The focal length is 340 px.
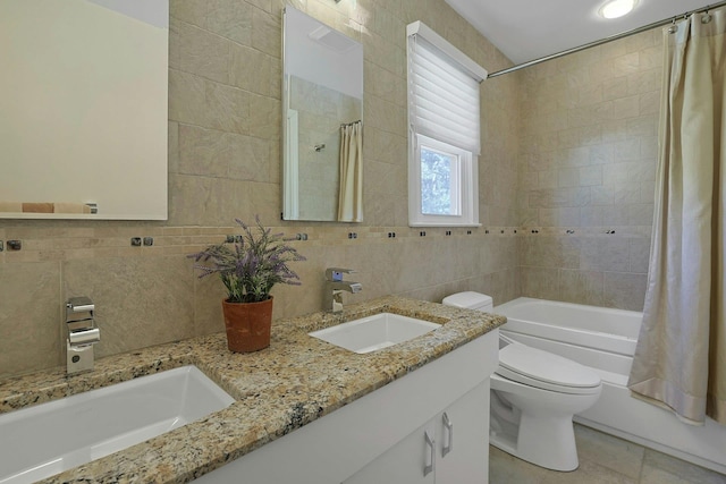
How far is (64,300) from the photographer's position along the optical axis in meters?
0.82

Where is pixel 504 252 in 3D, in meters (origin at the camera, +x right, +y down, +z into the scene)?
(1.15, 0.08, 2.76)

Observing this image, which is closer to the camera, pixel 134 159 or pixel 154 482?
pixel 154 482

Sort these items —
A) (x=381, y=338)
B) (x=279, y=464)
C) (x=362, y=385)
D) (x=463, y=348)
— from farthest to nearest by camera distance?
(x=381, y=338) > (x=463, y=348) > (x=362, y=385) > (x=279, y=464)

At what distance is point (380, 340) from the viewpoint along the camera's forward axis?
4.60 feet

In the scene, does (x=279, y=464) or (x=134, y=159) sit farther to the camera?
(x=134, y=159)

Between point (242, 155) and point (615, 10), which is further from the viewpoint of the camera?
point (615, 10)

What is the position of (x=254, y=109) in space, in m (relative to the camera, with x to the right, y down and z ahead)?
(-0.37, -0.45, 1.16)

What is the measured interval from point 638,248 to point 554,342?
1006 millimetres

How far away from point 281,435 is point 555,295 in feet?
9.42

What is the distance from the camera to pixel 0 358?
29.7 inches

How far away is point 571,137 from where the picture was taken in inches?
108

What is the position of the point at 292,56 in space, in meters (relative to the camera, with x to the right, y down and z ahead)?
(-0.26, -0.69, 1.26)

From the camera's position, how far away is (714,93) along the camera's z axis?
5.65 ft

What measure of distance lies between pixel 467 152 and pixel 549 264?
1.29 m

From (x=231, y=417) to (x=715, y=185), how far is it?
7.63 ft

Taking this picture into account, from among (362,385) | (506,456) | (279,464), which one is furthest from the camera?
(506,456)

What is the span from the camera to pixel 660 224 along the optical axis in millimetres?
1776

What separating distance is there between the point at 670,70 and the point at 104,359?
2.77 meters

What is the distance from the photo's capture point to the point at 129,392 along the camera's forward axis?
2.58 ft

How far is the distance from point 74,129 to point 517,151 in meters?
3.03

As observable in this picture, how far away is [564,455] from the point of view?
1.68 meters

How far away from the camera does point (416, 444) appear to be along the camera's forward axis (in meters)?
0.95
